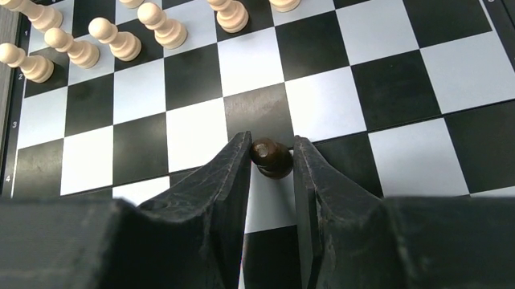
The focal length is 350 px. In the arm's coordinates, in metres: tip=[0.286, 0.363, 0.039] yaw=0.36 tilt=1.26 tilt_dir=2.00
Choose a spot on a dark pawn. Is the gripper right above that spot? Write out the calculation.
Dark pawn: at (271, 156)
Going straight down, the gripper lands at: (269, 143)
Gap right in the image ≈ 0.003 m
Gap up in the image ≈ -0.007 m
Image right, in the arm's axes = (cos(yaw), sin(yaw)) = (cos(0.36), sin(0.36)) = (0.936, 0.352)
Image up, in the arm's axes = (-sin(yaw), cos(yaw)) = (-0.352, 0.936)
Move = gap right × image right + gap up × image up = 0.003 × (0.936, 0.352) + (-0.007) × (-0.352, 0.936) = (0.005, -0.005) m
Goal = tip + move = (0.286, 0.363) + (0.005, -0.005) = (0.291, 0.358) m
Length of the move = √(0.005² + (-0.005)²) = 0.007 m
Lined up (within 0.02 m)? 0.007 < 0.02, so yes
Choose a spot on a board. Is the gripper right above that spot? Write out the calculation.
Board: at (396, 72)
Going straight down, the gripper lands at: (269, 143)
Gap right in the image ≈ 0.057 m
Gap up in the image ≈ 0.031 m
Image right, in the arm's axes = (cos(yaw), sin(yaw)) = (cos(0.36), sin(0.36)) = (0.936, 0.352)
Image up, in the arm's axes = (-sin(yaw), cos(yaw)) = (-0.352, 0.936)
Move = gap right × image right + gap up × image up = 0.057 × (0.936, 0.352) + 0.031 × (-0.352, 0.936) = (0.042, 0.049) m
Goal = tip + move = (0.286, 0.363) + (0.042, 0.049) = (0.328, 0.412) m
Length of the move = √(0.042² + 0.049²) = 0.065 m
Lined up (within 0.02 m)? 0.065 ≥ 0.02, so no
